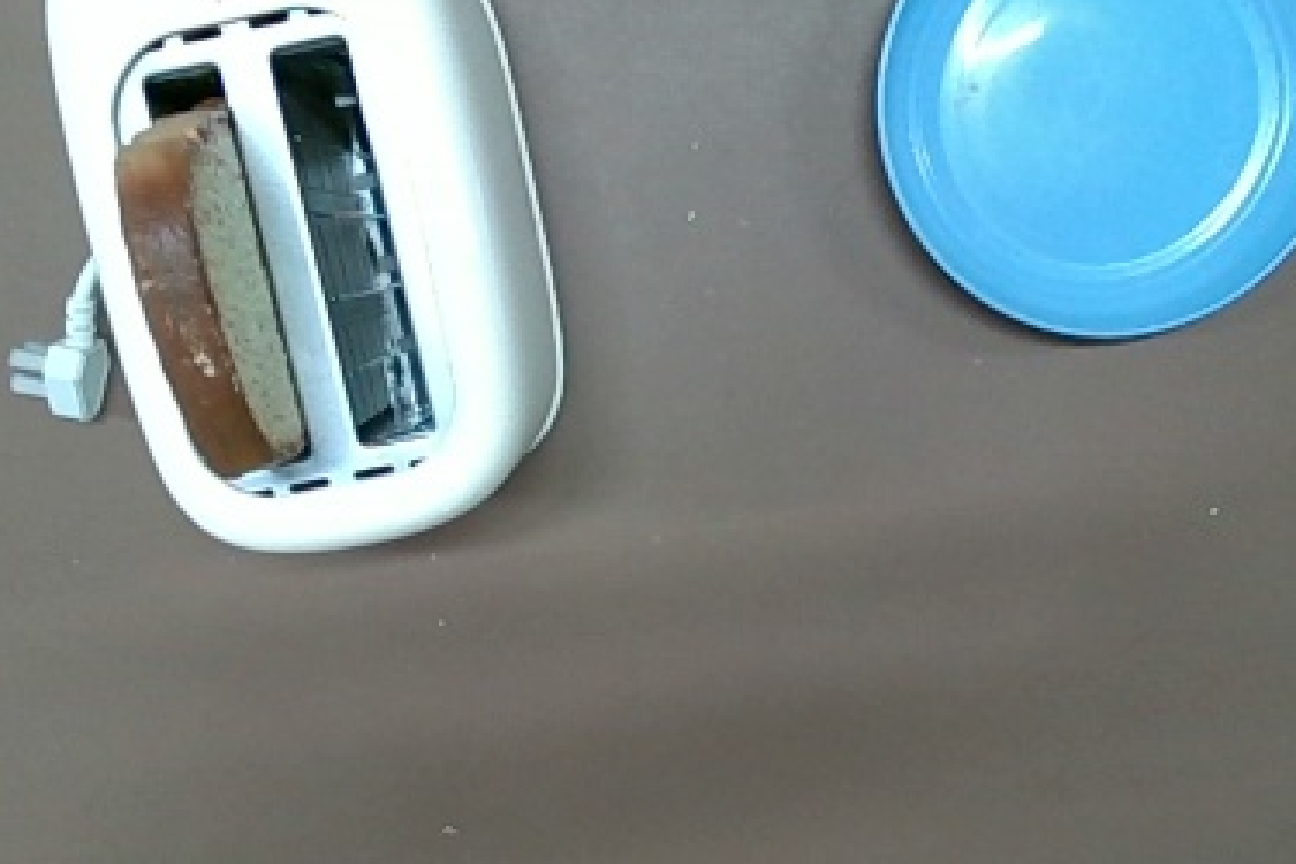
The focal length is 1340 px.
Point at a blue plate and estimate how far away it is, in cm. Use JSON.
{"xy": [1121, 46], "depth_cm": 56.3}
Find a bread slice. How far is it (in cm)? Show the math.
Position in the image: (184, 184)
Edges: (164, 119), (250, 471)
Apparent size = sqrt((250 - 164)**2 + (471 - 119)**2) = 362 px
Physical size ~ 10.3 cm
Depth = focal length * physical size / apparent size = 1340 * 10.3 / 362 = 38.1 cm
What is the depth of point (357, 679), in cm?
61.7
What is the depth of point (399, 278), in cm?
43.3
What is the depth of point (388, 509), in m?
0.440
